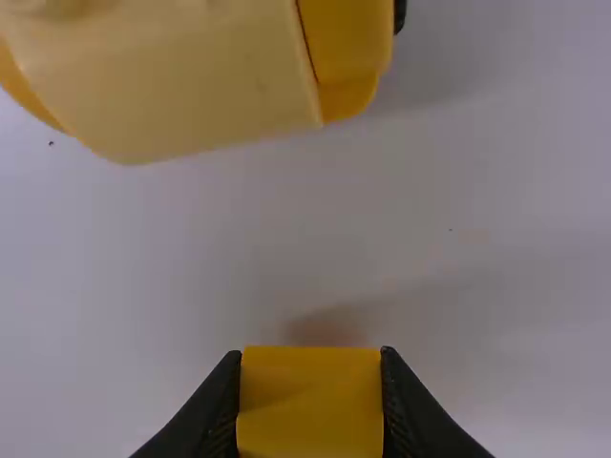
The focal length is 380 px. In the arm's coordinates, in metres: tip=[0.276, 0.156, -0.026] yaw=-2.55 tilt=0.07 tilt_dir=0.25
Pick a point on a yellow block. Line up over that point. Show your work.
Yellow block: pixel (310, 405)
Going straight down, the gripper lands at: (309, 370)
Error right in the image ≈ 0.001 m
Error up in the image ≈ 0.002 m
Image right, in the arm's axes = (cos(yaw), sin(yaw)) = (cos(-2.55), sin(-2.55)) = (-0.830, -0.558)
Image up, in the arm's axes = (-sin(yaw), cos(yaw)) = (0.558, -0.830)
Move = error right * image right + error up * image up = 0.001 * (-0.830, -0.558) + 0.002 * (0.558, -0.830) = (0.000, -0.002) m
Goal = tip + move = (0.276, 0.156) + (0.000, -0.002) = (0.276, 0.154) m
Distance to move = sqrt(0.000^2 + (-0.002)^2) = 0.002 m
Lined up already (within 0.02 m)? 0.002 < 0.02, so yes
